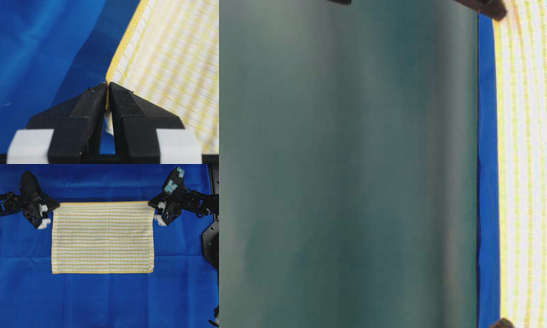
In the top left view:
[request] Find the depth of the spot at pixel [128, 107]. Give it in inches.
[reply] ~4.0 inches.
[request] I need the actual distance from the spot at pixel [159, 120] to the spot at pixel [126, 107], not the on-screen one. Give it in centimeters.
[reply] ~2.2 centimeters.
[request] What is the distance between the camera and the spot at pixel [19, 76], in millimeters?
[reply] ~210 millimeters.
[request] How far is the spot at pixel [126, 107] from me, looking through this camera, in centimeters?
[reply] ~10.3 centimeters.
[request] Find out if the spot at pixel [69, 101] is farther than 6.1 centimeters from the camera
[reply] Yes.
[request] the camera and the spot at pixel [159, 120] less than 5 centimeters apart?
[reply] No.
